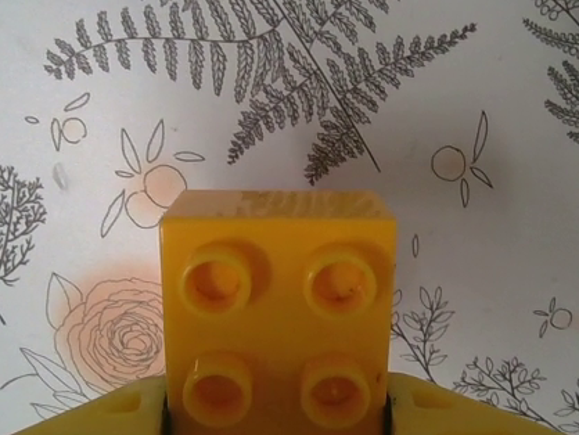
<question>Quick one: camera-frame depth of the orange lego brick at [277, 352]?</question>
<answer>8.0 centimetres</answer>
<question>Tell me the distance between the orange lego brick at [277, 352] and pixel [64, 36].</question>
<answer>8.4 centimetres</answer>
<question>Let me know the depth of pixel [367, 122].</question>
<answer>12.4 centimetres</answer>
